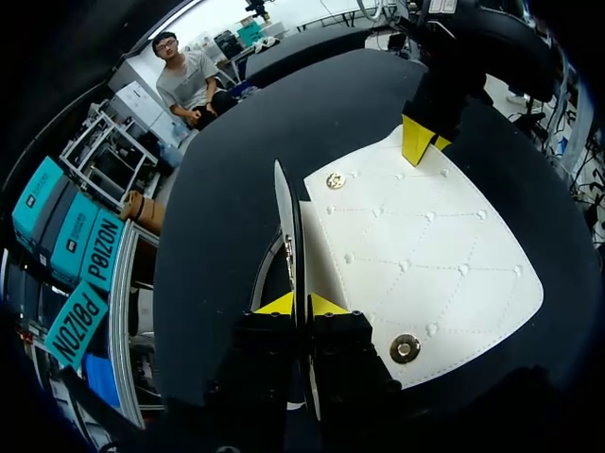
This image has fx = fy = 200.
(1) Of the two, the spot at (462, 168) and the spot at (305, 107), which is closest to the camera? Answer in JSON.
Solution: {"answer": "spot at (462, 168)"}
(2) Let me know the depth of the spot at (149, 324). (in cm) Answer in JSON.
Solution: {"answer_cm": 79.1}
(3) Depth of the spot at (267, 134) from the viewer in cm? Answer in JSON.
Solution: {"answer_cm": 34.8}
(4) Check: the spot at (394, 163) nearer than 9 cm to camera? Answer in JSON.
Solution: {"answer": false}
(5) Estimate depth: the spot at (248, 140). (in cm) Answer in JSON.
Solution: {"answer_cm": 37.2}
